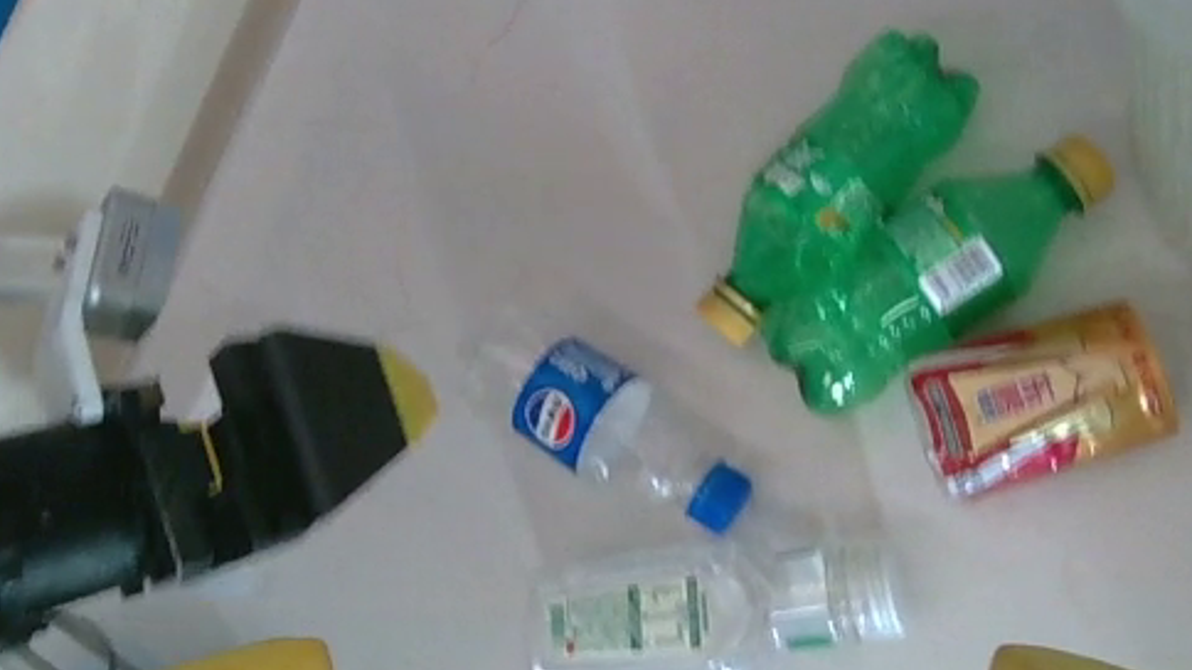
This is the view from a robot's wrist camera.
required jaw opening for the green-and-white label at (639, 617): 2.8 cm.
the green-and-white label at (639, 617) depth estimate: 40.6 cm.
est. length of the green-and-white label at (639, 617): 6.9 cm.
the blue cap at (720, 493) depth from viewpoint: 43.5 cm.
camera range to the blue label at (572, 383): 45.1 cm.
